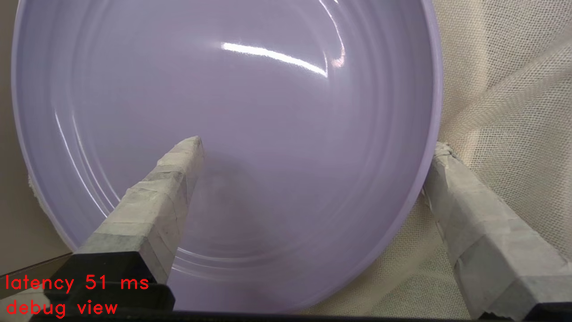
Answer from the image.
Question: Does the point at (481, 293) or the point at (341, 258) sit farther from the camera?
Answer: the point at (341, 258)

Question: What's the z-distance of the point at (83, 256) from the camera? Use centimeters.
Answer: approximately 6.9 cm

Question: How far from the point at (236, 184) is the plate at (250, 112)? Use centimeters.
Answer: approximately 3.3 cm

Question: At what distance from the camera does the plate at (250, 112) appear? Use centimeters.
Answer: approximately 12.9 cm

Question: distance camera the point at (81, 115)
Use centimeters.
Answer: approximately 16.3 cm

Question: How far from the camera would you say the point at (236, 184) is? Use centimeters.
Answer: approximately 13.3 cm

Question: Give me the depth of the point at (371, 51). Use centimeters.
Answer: approximately 11.0 cm

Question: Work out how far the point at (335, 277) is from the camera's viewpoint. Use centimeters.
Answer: approximately 10.6 cm

